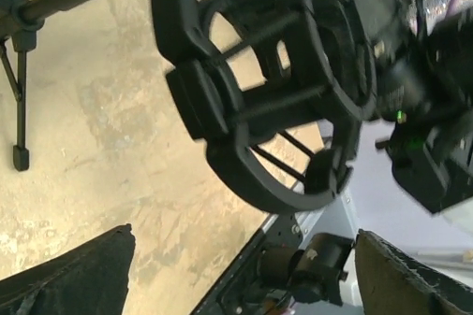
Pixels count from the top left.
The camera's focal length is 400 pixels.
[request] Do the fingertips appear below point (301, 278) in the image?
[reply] no
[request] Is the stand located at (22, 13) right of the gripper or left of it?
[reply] left
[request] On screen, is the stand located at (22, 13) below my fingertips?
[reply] no
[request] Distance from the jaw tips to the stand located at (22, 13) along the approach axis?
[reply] roughly 19.9 cm
